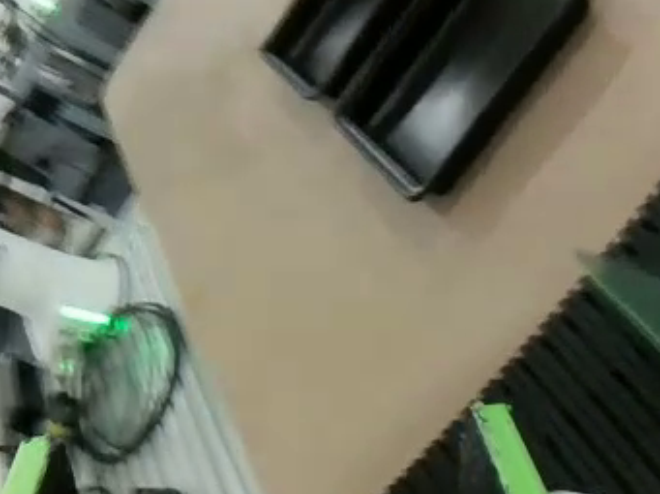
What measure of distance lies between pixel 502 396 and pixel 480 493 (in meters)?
0.243

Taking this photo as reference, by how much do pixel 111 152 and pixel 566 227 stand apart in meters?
3.119

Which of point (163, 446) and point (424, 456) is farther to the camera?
point (163, 446)

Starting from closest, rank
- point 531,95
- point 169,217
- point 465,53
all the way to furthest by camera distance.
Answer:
point 531,95 < point 465,53 < point 169,217

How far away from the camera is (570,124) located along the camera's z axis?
1.347 ft

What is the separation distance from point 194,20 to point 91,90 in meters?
2.215

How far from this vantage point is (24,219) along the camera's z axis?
3.010m

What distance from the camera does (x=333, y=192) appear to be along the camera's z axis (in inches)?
21.78

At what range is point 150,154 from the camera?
83.8 centimetres

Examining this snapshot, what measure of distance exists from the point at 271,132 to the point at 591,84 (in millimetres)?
325

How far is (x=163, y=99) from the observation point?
870 mm

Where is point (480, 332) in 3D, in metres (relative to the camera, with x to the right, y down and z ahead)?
(0.089, 0.050, 0.407)

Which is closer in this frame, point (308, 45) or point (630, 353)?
point (630, 353)

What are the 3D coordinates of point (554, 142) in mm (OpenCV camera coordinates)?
(139, -65, 416)

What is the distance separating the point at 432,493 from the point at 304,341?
18.1 centimetres

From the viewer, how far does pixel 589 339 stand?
0.333 m

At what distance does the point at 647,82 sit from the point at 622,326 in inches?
6.04

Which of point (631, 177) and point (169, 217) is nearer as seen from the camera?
point (631, 177)

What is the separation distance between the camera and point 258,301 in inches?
22.62

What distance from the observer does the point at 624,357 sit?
0.318 metres

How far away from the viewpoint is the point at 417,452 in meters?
0.407

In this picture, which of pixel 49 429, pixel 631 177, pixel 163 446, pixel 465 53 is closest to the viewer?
pixel 631 177

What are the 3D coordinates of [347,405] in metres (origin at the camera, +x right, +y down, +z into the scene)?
(0.012, 0.106, 0.461)
